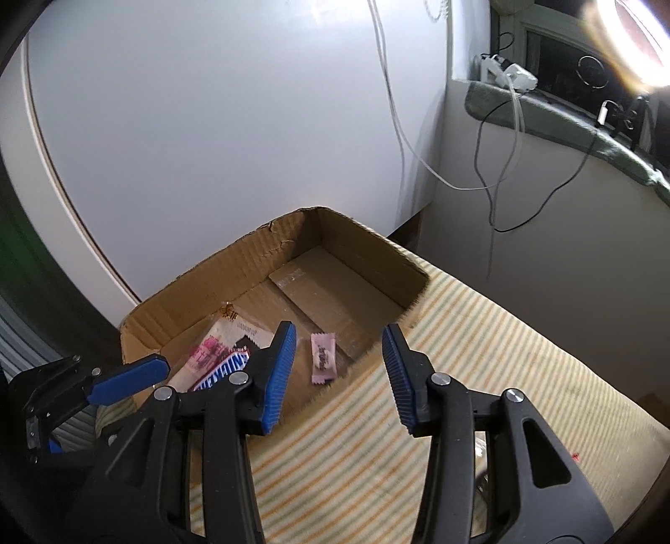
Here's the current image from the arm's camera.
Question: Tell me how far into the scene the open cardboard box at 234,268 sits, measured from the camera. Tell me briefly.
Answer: It's roughly 26.1 centimeters from the lens.

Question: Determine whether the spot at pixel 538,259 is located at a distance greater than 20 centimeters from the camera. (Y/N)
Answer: Y.

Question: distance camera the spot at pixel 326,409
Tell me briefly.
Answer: I'd say 19.2 centimeters.

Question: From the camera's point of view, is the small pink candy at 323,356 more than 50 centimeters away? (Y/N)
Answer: N.

